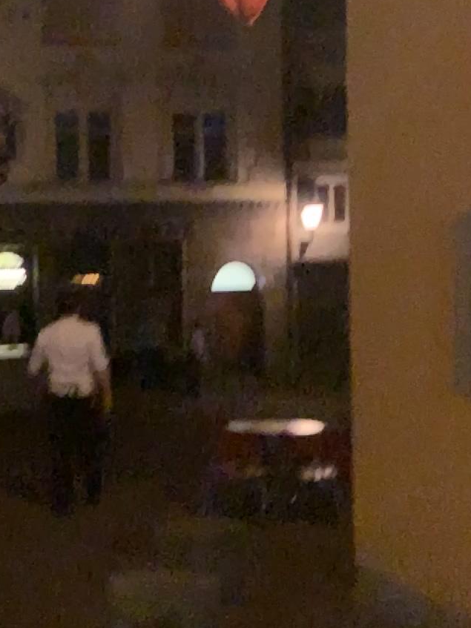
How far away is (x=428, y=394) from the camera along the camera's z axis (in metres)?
4.85

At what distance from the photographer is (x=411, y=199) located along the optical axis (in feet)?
16.0

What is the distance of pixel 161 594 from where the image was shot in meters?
4.91

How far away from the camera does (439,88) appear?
4748 mm
